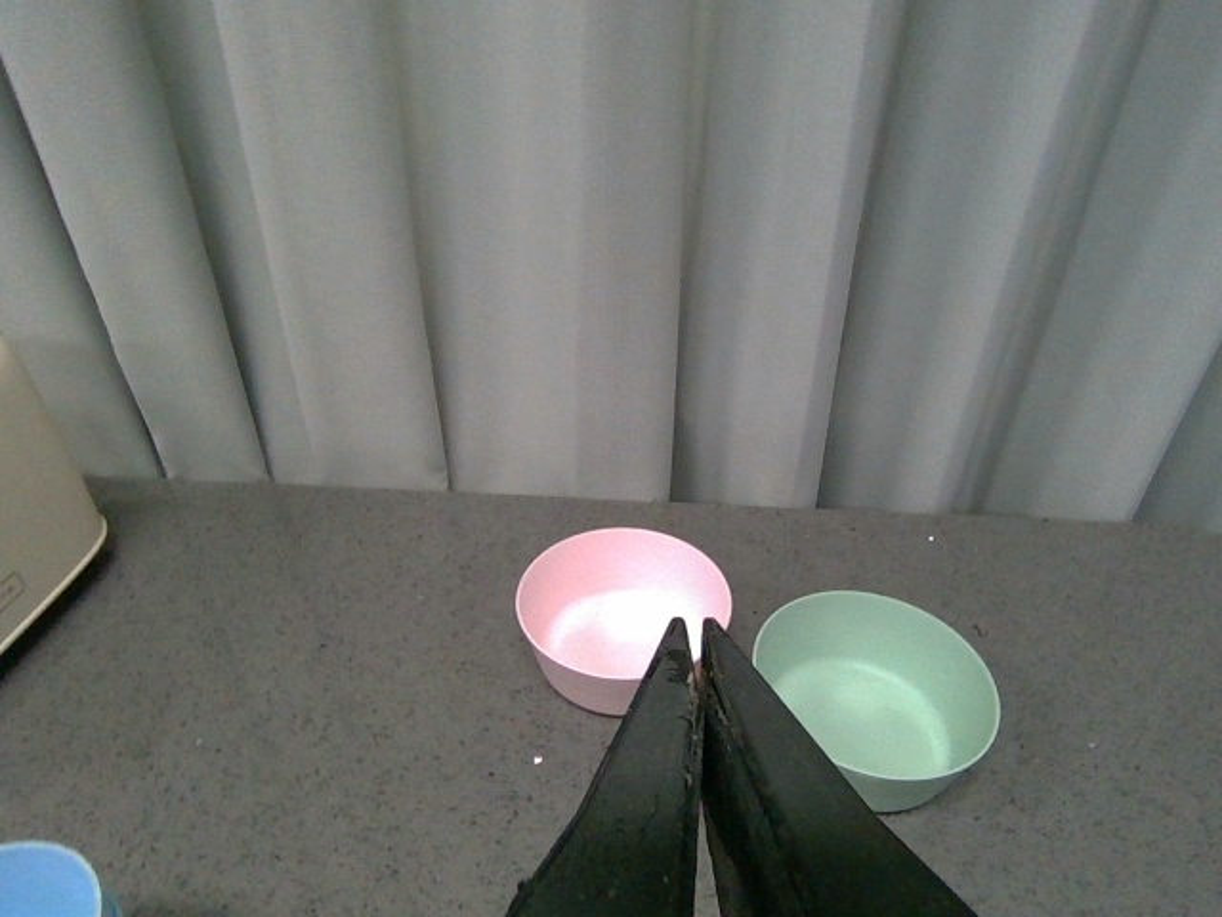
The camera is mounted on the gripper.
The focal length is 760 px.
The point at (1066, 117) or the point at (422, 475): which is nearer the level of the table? point at (422, 475)
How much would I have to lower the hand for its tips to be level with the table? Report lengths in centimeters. 26.1
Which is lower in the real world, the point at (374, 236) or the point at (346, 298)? point at (346, 298)
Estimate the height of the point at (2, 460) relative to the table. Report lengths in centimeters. 10.7
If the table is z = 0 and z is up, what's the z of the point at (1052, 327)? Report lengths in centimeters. 13.1
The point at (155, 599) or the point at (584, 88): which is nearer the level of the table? point at (155, 599)
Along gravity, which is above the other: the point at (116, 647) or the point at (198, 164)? point at (198, 164)
